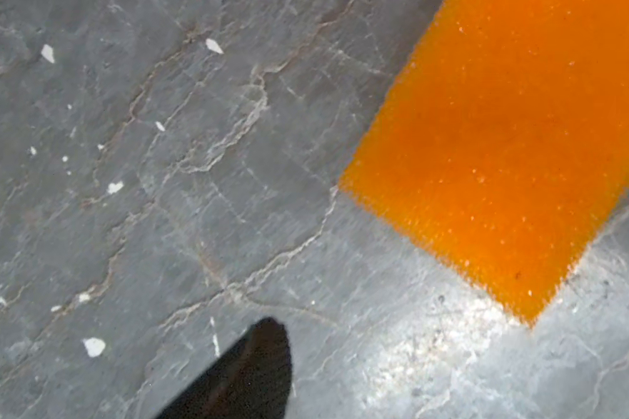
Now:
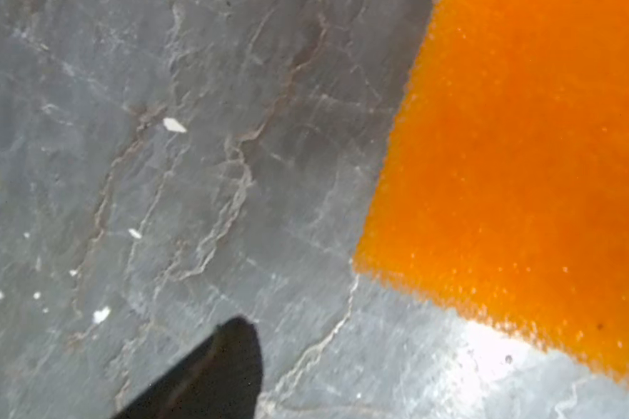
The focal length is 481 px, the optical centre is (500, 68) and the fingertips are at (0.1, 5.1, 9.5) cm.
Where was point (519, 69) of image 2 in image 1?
[496, 63]
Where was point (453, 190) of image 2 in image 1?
[427, 144]
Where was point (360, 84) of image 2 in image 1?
[371, 49]
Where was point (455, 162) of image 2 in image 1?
[434, 123]
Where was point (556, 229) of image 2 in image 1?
[499, 193]
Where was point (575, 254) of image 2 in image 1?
[510, 215]
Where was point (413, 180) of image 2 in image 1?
[398, 129]
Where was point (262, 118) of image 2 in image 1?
[286, 57]
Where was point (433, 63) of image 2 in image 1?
[433, 43]
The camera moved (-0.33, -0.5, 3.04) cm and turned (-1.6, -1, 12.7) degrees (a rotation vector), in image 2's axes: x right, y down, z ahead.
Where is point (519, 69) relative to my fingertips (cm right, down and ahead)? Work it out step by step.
In image 1: (496, 63)
Lens distortion: small
Corrected for the turn = (496, 63) rotated by (1.6, 1, -12.7) degrees = (502, 50)
Shift in y = 50 - 69 = -19 px
Pixels from centre = 50 - 68 = -18 px
Depth = (focal length * move down - pixels from centre * move ahead) / shift = (481 * (-0.5) - (-18) * 3.04) / (-19) = (-240.5 - (-54.72)) / (-19) = -185.78 / (-19) = 9.8 cm
Right of the camera = (x - centre x) * depth / focal length = (519 - 500) * 9.8 / 481 = 0.4 cm
Down from the camera = (y - centre y) * depth / focal length = (69 - 68) * 9.8 / 481 = 0.0 cm
Offset = (right, down, depth) - fingertips = (0.4, 0.0, 9.8) - (0.1, 5.1, 9.5) = (0.3, -5.1, 0.3) cm
Is that point where the fingertips would close? no
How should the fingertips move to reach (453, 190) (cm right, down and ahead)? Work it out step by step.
In image 1: (427, 144)
Lens distortion: small
Corrected for the turn = (427, 144) rotated by (1.6, 1, -12.7) degrees = (453, 143)
Shift in y = 143 - 190 = -47 px
Pixels from centre = 143 - 68 = 75 px
Depth = (focal length * move down - pixels from centre * move ahead) / shift = (481 * (-0.5) - 75 * 3.04) / (-47) = (-240.5 - 228) / (-47) = -468.5 / (-47) = 10.0 cm
Right of the camera = (x - centre x) * depth / focal length = (453 - 500) * 10.0 / 481 = -1.0 cm
Down from the camera = (y - centre y) * depth / focal length = (190 - 68) * 10.0 / 481 = 2.5 cm
Offset = (right, down, depth) - fingertips = (-1.0, 2.5, 10.0) - (0.1, 5.1, 9.5) = (-1.1, -2.6, 0.5) cm
Is that point where the fingertips would close? no
